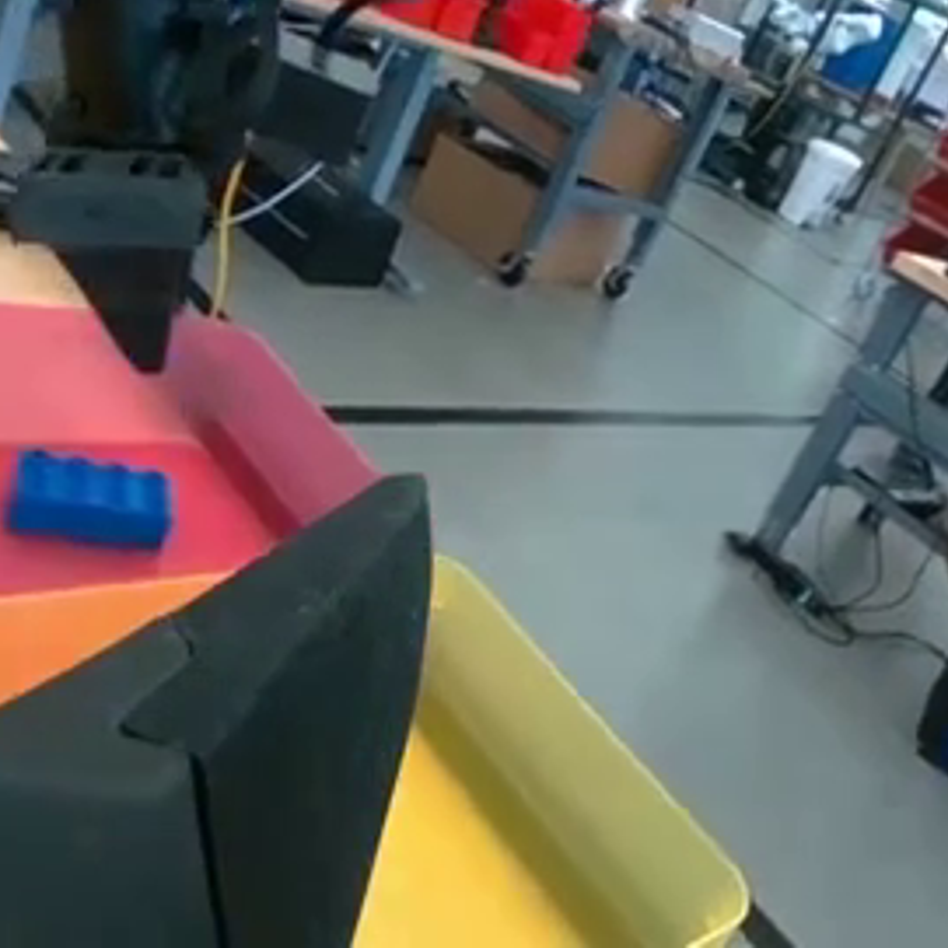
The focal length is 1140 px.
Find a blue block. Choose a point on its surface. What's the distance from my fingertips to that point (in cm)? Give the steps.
Where the fingertips would meet: pixel (691, 518), depth: about 10.9 cm
Blue block: pixel (82, 498), depth: about 46.0 cm
Ahead = object depth - fingertip depth = 46.0 - 10.9 = 35.1 cm
Right of the fingertips: about -21.4 cm
Down from the fingertips: about 5.2 cm
Distance = sqrt(ahead^2 + right^2 + down^2) = sqrt(35.1^2 + (-21.4)^2 + 5.2^2) = 41.4 cm
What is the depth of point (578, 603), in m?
2.25
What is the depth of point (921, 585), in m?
3.00
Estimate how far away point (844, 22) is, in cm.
524.5
